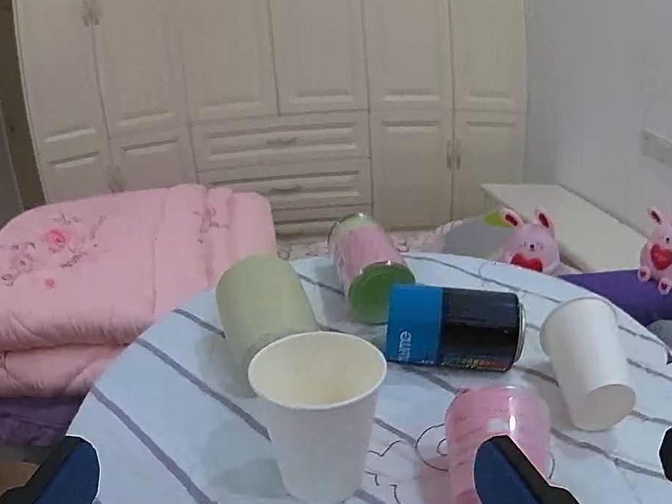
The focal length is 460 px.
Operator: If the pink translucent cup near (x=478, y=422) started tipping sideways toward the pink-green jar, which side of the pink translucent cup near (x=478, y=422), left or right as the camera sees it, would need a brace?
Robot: Left.
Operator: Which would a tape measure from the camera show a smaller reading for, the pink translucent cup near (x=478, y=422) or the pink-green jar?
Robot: The pink translucent cup.
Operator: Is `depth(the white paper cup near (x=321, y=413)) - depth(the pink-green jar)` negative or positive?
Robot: Negative.
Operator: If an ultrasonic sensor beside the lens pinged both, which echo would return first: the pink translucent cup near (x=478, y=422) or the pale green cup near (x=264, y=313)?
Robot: The pink translucent cup.
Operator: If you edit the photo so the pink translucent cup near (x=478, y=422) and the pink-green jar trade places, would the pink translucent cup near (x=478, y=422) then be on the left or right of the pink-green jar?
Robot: Left.
